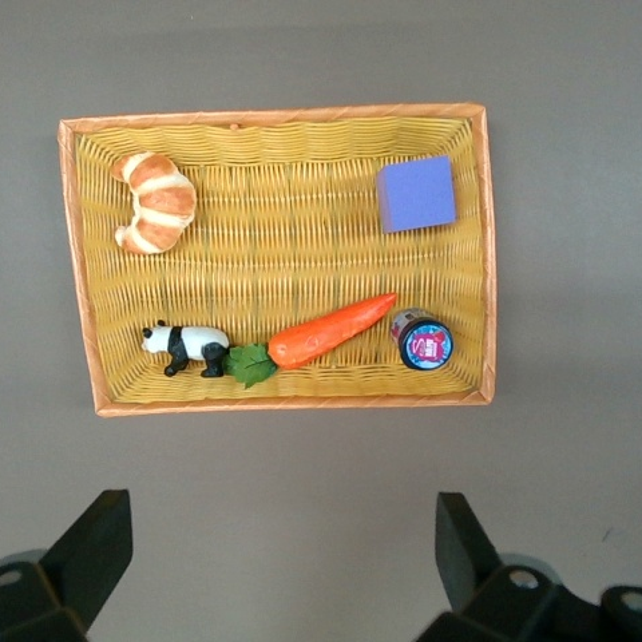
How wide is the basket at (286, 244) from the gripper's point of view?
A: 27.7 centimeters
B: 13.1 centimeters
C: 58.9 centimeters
A: 27.7 centimeters
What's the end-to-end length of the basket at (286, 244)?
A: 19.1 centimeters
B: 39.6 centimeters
B: 39.6 centimeters
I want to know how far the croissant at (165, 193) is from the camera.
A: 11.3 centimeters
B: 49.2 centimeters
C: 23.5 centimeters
B: 49.2 centimeters
